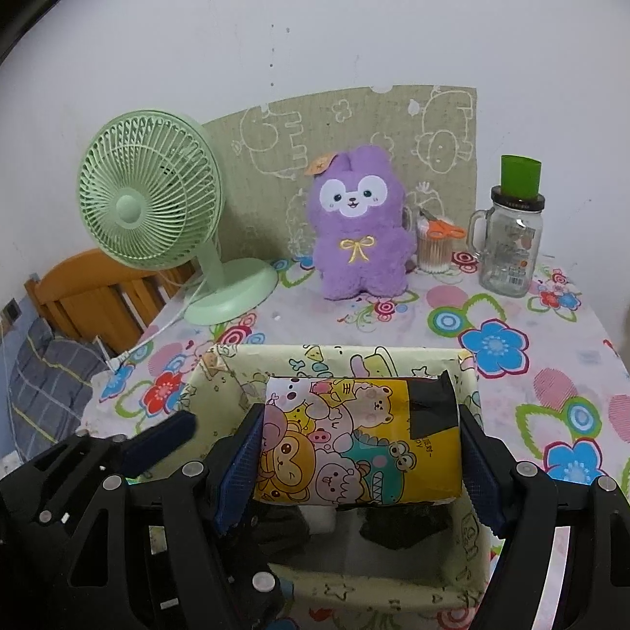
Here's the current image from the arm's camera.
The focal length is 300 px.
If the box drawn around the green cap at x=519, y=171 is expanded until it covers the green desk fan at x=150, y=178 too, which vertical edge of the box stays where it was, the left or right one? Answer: Right.
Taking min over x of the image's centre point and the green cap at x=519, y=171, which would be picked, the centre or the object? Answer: The centre.
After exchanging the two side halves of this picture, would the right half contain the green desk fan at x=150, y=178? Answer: Yes.
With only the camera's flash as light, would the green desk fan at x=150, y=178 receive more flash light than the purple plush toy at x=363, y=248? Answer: Yes.
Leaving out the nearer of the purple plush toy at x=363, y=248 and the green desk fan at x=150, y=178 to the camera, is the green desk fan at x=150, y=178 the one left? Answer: No.
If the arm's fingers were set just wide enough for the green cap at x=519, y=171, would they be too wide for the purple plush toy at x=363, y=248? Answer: No.
